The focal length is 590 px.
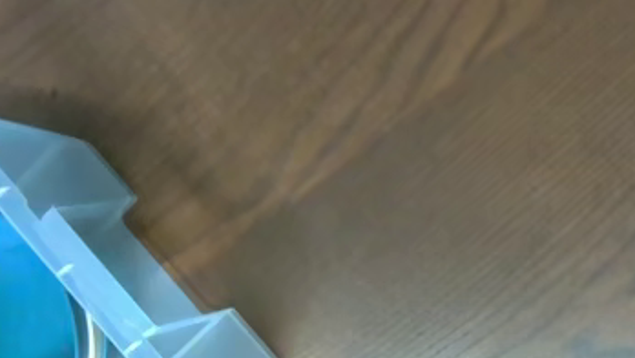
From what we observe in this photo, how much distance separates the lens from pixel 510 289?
366 millimetres

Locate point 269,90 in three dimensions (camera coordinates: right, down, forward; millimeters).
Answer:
(-31, -59, 413)

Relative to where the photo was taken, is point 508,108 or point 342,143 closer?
point 508,108

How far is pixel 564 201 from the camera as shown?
355mm

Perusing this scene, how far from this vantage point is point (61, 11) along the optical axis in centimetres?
45.9

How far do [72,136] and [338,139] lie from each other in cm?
19.6

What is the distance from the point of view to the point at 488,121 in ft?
1.213

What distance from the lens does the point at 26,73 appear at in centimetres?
46.8

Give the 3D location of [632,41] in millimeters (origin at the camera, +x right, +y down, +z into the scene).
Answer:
(192, -85, 344)

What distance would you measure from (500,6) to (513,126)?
0.248 feet

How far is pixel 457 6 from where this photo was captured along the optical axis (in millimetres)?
376

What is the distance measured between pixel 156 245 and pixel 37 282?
8.1 centimetres

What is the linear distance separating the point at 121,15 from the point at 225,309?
217mm

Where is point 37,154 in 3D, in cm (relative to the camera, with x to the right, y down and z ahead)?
(-16.1, -1.3, 37.3)

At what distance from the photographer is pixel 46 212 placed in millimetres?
338

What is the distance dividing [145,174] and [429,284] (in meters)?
0.215

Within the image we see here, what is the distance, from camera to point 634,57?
0.344 metres

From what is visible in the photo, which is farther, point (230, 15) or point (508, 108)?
point (230, 15)

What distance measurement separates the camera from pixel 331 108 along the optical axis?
1.314 ft

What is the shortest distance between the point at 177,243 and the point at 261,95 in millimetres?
120

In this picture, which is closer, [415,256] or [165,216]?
[415,256]
